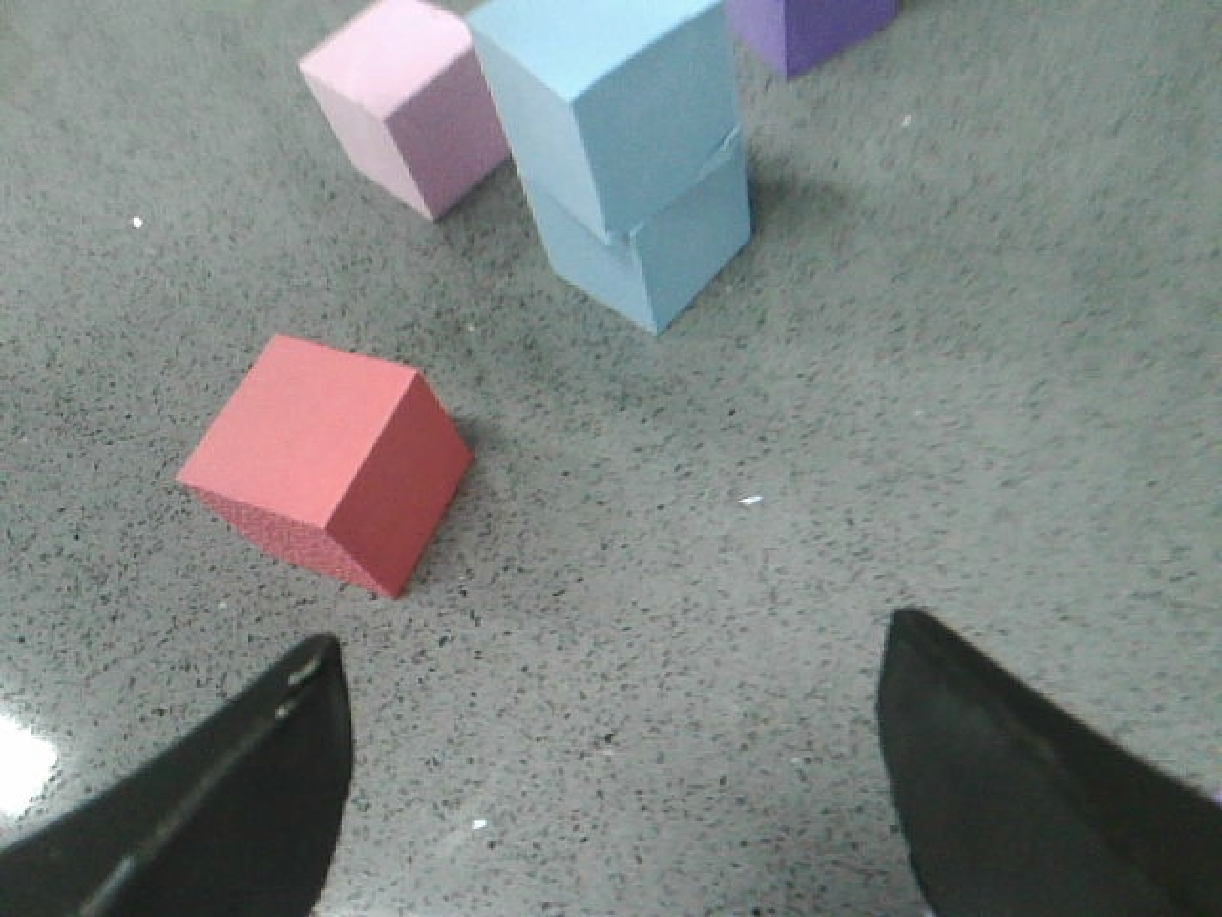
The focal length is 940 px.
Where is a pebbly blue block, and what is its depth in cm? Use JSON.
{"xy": [613, 90], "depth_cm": 28.2}
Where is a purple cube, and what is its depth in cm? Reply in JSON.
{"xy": [795, 37], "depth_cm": 41.9}
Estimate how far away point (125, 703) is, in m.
0.339
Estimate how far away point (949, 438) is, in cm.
33.1
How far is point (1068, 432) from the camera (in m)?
0.323
